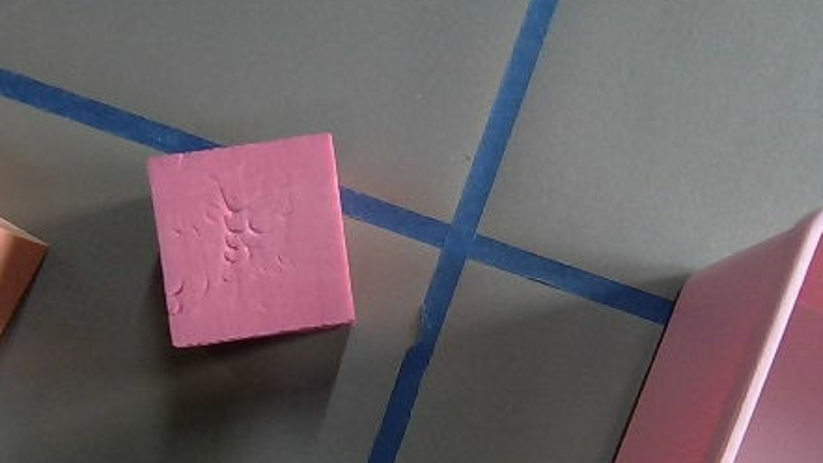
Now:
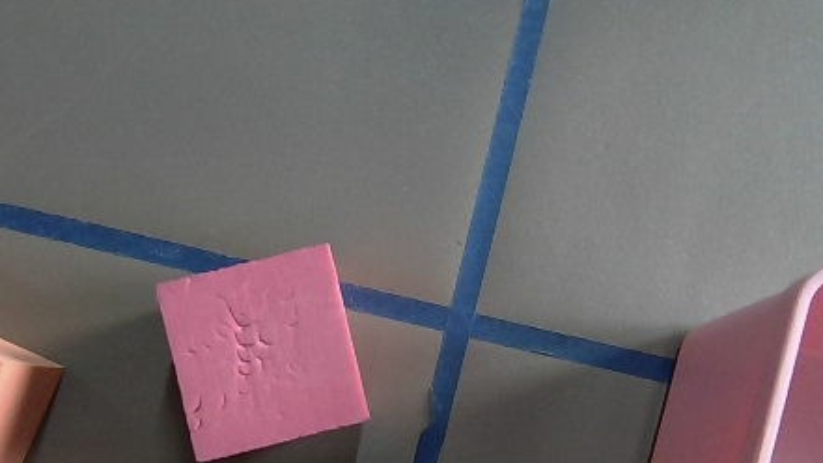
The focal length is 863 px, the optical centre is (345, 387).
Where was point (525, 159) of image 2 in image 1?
[544, 78]
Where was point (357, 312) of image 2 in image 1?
[355, 220]
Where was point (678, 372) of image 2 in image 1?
[676, 313]
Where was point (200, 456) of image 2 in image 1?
[177, 341]
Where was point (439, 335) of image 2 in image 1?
[436, 252]
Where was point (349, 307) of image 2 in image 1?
[347, 213]
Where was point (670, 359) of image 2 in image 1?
[670, 301]
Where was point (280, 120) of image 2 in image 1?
[295, 10]
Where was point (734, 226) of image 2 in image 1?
[751, 170]
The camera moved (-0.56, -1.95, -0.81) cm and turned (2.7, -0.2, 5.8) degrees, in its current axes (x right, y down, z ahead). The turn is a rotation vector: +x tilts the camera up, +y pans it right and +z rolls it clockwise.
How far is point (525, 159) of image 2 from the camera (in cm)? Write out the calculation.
Same point in image 1: (544, 78)
Lens distortion: small
With the camera's turn undone = (544, 78) rotated by (-2.7, 0.2, -5.8) degrees = (514, 105)
Shift in y = 105 - 159 = -54 px
Pixels from centre = 105 - 387 = -282 px
Depth = (focal length * move down - pixels from centre * move ahead) / shift = (863 * (-1.95) - (-282) * (-0.81)) / (-54) = (-1682.85 - 228.42) / (-54) = -1911.27 / (-54) = 35.4 cm
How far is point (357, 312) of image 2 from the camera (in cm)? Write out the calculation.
Same point in image 1: (355, 220)
Lens distortion: small
With the camera's turn undone = (355, 220) rotated by (-2.7, 0.2, -5.8) degrees = (343, 261)
Shift in y = 261 - 312 = -51 px
Pixels from centre = 261 - 387 = -126 px
Depth = (focal length * move down - pixels from centre * move ahead) / shift = (863 * (-1.95) - (-126) * (-0.81)) / (-51) = (-1682.85 - 102.06) / (-51) = -1784.91 / (-51) = 35.0 cm
